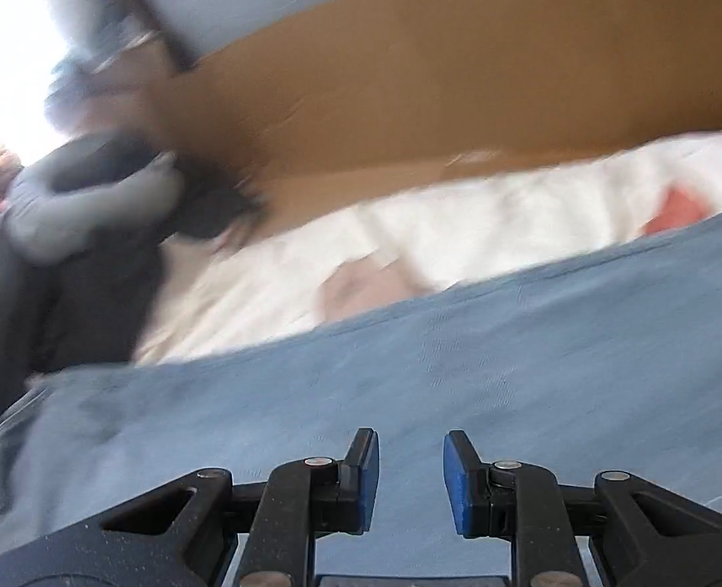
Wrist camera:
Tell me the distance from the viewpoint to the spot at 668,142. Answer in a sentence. The camera sees the spot at 668,142 at a depth of 364mm.
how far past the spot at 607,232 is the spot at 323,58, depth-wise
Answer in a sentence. Compared with the spot at 607,232, the spot at 323,58 is farther from the lens by 173mm.
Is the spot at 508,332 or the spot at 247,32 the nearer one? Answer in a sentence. In the comparison between the spot at 508,332 and the spot at 247,32, the closer to the camera is the spot at 508,332.
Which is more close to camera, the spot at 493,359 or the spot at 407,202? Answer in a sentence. Depth-wise, of the spot at 493,359 and the spot at 407,202, the nearer is the spot at 493,359.
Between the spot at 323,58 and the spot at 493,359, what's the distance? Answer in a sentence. From the spot at 323,58 to the spot at 493,359 it is 394mm.
